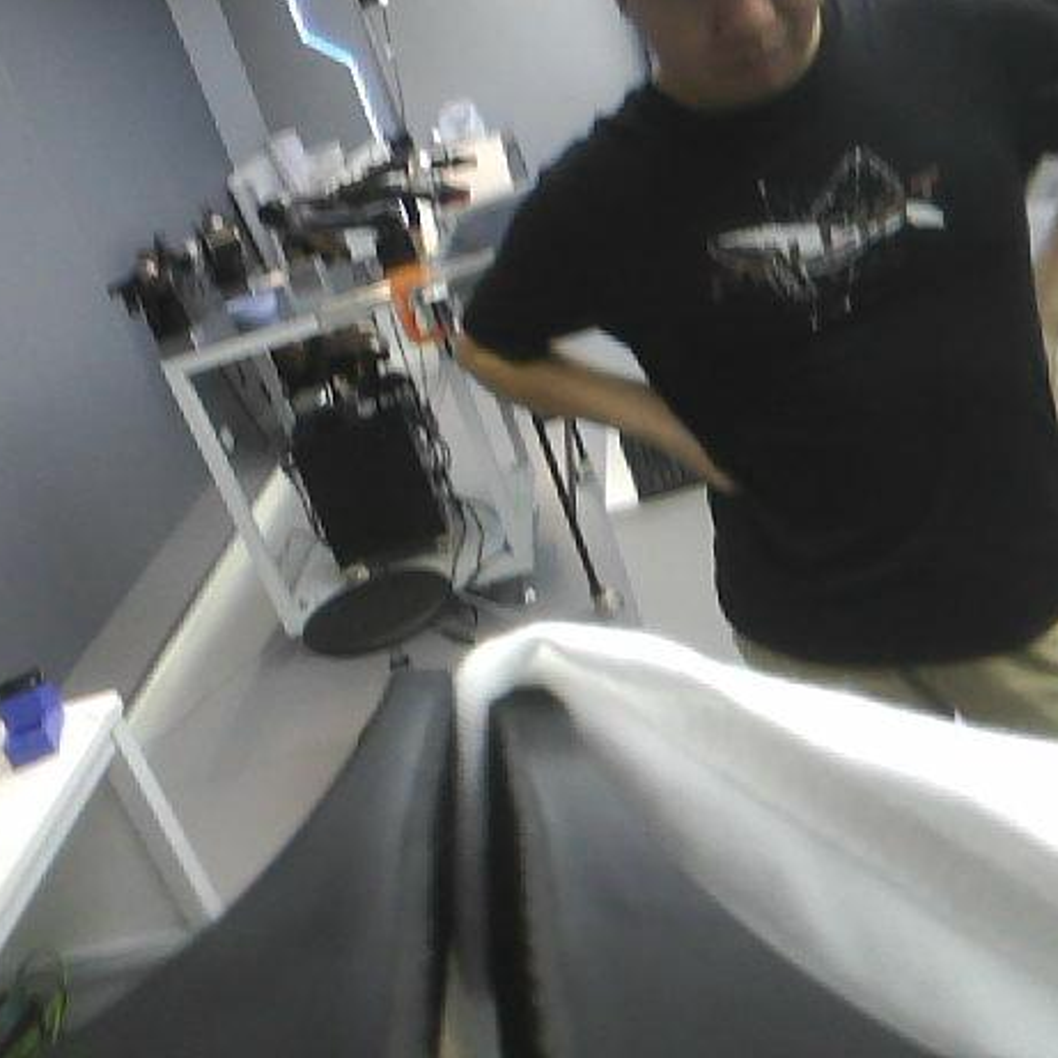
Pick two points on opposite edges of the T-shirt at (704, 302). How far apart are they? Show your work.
Physical size ~ 45.0 cm
Edge pixels: (486, 281), (1041, 337)
Size in pixels = sqrt((1041 - 486)**2 + (337 - 281)**2) = 558 px
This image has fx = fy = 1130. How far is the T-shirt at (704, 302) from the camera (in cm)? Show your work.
Distance from the camera = focal length * physical size / size in pixels = 1130 * 45.0 / 558 = 91.1 cm
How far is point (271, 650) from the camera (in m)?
3.031
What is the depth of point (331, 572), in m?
3.125
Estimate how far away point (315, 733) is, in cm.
258.0
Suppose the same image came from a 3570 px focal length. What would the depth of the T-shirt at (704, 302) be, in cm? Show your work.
Distance from the camera = focal length * physical size / size in pixels = 3570 * 45.0 / 558 = 287.9 cm
